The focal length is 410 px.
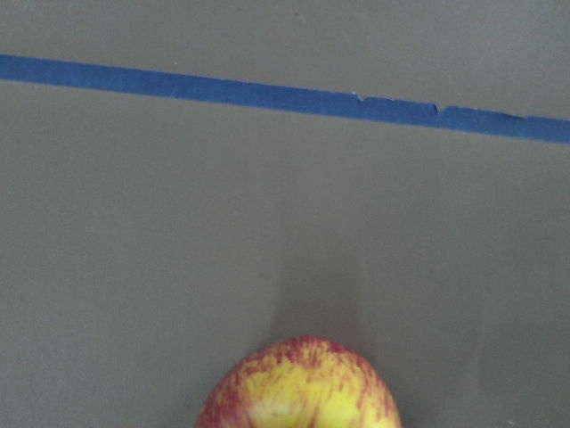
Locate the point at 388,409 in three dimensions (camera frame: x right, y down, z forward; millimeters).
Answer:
(30, 57, 121)

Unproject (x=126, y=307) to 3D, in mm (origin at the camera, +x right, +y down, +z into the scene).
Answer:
(-63, 36, 163)

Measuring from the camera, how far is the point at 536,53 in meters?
0.166

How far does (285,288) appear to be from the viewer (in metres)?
0.164

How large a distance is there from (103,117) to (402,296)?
0.137m

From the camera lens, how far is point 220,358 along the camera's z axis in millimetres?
164

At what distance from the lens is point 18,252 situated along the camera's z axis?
16.1 centimetres

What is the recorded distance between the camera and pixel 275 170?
16.3 centimetres

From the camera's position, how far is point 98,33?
16.1cm

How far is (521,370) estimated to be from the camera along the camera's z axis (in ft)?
0.550

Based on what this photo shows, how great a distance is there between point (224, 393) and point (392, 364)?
0.073m

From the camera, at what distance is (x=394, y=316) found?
0.166 metres

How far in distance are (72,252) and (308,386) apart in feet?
0.346

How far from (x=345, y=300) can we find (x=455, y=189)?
63 mm

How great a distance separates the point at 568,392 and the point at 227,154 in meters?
0.169

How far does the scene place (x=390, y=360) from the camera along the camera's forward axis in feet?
0.544

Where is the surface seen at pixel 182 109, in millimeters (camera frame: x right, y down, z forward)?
(-40, -42, 162)
